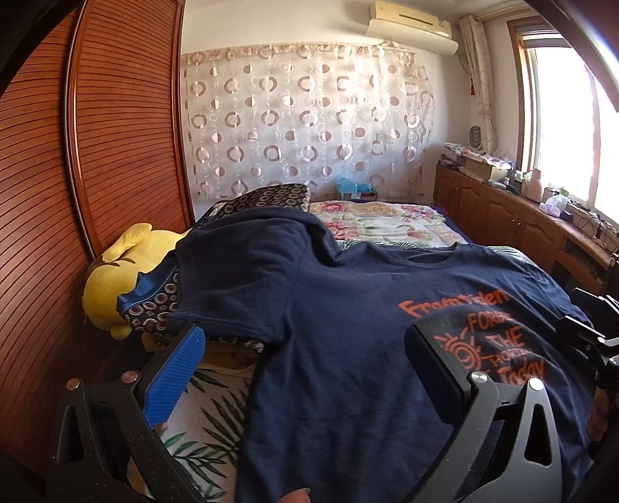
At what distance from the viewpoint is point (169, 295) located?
228 mm

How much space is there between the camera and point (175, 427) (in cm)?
14.9

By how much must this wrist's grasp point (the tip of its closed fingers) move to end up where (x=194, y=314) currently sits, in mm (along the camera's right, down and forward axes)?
(-88, 9, 42)

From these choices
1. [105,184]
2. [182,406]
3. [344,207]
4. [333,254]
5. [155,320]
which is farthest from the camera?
[344,207]

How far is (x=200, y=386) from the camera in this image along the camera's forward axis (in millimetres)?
191

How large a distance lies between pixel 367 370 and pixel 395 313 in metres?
0.090

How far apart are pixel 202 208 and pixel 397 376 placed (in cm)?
219.4

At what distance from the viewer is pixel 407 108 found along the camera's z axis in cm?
160.7

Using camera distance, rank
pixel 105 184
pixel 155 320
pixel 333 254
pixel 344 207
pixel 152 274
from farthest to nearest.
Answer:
pixel 344 207, pixel 105 184, pixel 333 254, pixel 152 274, pixel 155 320

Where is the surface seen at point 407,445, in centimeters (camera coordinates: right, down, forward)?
(8.2, 14.8, 13.3)

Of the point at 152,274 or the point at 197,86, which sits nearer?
the point at 152,274

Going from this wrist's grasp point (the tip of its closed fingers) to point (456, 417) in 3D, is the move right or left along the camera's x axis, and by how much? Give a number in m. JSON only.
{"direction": "right", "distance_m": 0.052}

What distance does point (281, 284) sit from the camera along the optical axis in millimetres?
220

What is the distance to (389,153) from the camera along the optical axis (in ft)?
6.005

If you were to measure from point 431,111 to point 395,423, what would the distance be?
2.311 m

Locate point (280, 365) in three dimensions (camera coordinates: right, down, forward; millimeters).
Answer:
(-20, 90, 189)

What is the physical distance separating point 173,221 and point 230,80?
134.8 centimetres

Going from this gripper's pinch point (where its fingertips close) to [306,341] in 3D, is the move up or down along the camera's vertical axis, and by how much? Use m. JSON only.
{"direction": "down", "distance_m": 0.042}

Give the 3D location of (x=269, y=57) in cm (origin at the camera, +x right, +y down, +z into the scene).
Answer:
(-28.4, -162.6, 138.1)

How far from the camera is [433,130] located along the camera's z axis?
5.545 ft

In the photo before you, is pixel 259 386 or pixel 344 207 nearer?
pixel 259 386

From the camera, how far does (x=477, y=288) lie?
0.297 metres

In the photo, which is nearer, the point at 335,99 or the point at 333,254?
the point at 333,254

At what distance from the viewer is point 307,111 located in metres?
1.660

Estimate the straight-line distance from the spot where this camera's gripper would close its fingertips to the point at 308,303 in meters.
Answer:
0.117

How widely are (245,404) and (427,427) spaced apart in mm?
161
